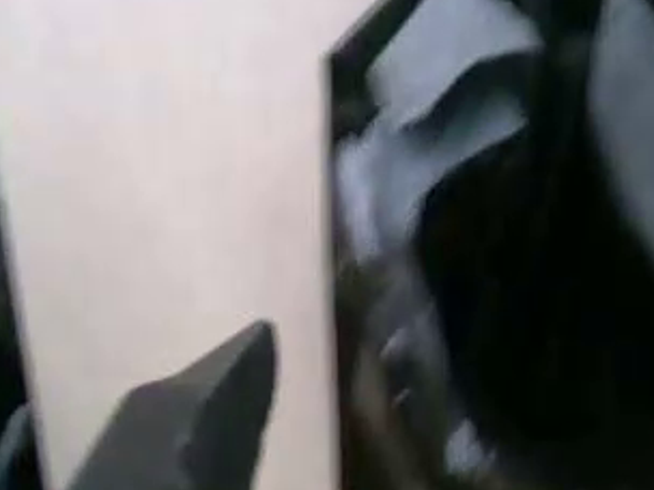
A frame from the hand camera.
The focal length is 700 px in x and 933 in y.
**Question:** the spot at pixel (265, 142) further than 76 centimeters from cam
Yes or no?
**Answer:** No.

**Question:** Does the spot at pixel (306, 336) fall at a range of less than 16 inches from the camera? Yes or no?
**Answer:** No.

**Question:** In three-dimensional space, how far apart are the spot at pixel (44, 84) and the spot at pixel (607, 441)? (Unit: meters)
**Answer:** I'd say 0.564 meters.

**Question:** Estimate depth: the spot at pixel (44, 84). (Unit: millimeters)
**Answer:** The camera is 713 millimeters from the spot at pixel (44, 84).

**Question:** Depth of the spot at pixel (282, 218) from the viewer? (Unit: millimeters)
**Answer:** I'd estimate 590 millimeters.

